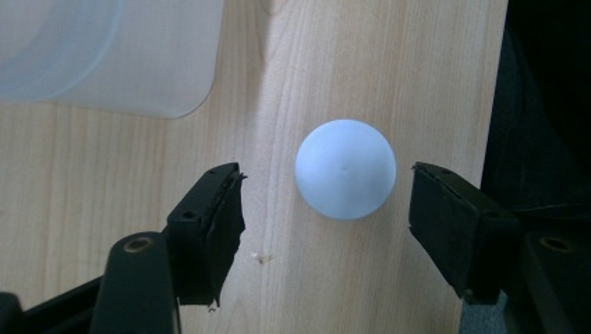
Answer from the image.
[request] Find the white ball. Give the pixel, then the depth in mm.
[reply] [344, 169], 121mm
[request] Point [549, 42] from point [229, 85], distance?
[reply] ~236mm
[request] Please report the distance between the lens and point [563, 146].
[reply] ~254mm
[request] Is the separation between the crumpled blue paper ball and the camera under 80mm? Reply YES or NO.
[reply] Not in view
